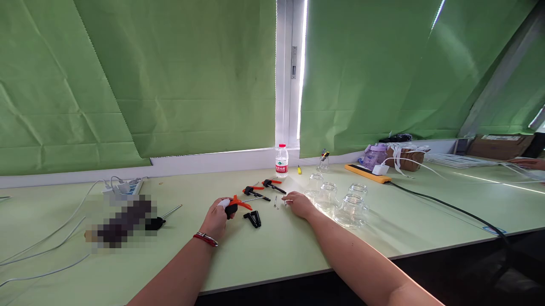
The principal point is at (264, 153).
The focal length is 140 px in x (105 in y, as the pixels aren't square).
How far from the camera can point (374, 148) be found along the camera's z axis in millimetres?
725

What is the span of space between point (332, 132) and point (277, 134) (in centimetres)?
32.7

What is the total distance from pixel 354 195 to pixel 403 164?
660 millimetres

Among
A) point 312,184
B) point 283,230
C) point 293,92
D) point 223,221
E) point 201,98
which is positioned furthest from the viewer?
point 293,92

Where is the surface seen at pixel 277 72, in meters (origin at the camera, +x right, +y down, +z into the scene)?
(0.069, -0.556, 0.705)

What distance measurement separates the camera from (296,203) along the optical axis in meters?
0.413

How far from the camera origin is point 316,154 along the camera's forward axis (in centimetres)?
84.5

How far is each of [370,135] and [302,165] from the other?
54.1 cm

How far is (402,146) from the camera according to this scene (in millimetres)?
775

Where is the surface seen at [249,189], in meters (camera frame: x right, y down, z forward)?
(-0.058, 0.196, 0.541)

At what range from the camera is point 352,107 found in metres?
0.805

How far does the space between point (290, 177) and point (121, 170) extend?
3.042 ft

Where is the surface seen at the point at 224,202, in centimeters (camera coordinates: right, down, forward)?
(-10.7, 17.5, 36.0)

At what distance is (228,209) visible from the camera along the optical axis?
375 mm

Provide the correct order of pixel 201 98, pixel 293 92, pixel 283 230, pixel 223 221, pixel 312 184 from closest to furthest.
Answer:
1. pixel 223 221
2. pixel 283 230
3. pixel 312 184
4. pixel 201 98
5. pixel 293 92

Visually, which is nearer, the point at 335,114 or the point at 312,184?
the point at 312,184

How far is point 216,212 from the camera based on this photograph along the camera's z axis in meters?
0.328

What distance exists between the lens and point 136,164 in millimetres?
727

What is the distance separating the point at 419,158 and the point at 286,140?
745 millimetres

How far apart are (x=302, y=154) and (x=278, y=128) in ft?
0.850

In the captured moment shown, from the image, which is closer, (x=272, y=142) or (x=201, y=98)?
(x=201, y=98)

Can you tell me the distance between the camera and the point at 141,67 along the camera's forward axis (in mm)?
542

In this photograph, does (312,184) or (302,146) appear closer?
(312,184)
